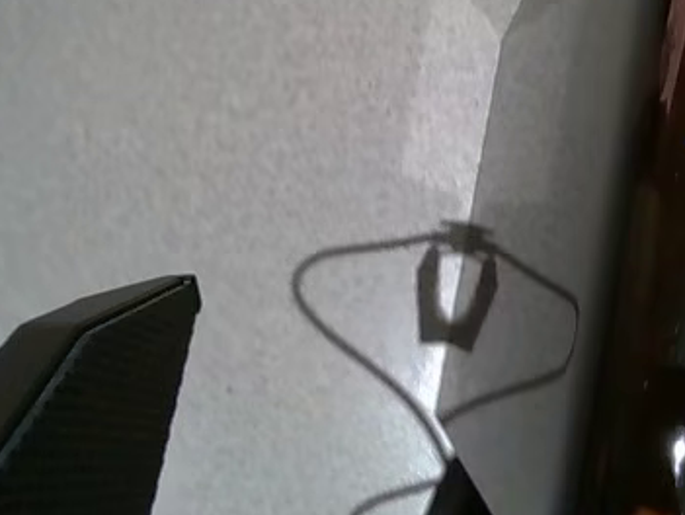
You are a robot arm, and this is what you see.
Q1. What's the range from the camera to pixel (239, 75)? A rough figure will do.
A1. 0.59 m

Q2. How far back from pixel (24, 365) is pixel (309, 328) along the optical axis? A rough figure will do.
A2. 0.48 m

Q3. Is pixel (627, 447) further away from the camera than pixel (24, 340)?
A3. Yes

